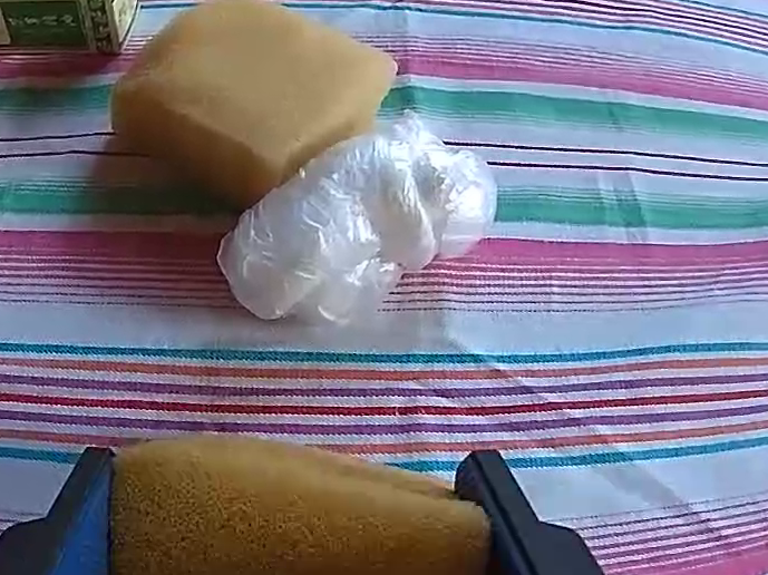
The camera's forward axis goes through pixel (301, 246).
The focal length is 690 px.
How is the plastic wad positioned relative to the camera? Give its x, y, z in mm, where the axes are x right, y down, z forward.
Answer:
17, -13, 164
